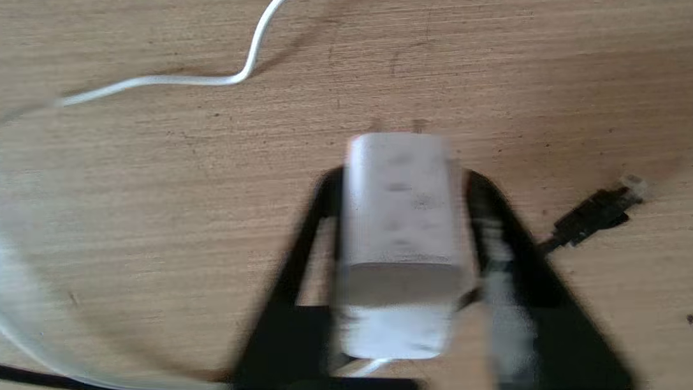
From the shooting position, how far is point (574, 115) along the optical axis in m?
0.17

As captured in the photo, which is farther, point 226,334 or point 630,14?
point 226,334

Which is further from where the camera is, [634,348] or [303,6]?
[634,348]

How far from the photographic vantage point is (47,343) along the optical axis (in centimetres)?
20.9

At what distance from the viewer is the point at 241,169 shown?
185mm

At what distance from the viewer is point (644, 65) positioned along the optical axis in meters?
0.17

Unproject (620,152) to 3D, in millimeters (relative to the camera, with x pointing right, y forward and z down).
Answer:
(123, 178, -19)

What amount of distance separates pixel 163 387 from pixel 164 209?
3.65 inches

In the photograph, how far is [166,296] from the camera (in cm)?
20.0

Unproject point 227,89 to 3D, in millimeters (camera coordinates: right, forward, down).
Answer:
(-50, 177, -44)

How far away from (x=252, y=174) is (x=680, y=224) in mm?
201

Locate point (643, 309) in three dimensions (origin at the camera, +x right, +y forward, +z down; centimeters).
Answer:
(14.7, 19.5, 5.7)

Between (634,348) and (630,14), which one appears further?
(634,348)

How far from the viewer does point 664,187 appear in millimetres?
182

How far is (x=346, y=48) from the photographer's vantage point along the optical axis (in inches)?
6.76

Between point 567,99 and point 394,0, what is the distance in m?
0.09

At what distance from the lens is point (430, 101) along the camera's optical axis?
176 mm

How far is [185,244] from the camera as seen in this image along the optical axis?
0.19 metres

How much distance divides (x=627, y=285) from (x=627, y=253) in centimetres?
1.7

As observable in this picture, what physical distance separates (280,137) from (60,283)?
0.414 ft

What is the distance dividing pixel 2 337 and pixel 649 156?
0.32 metres
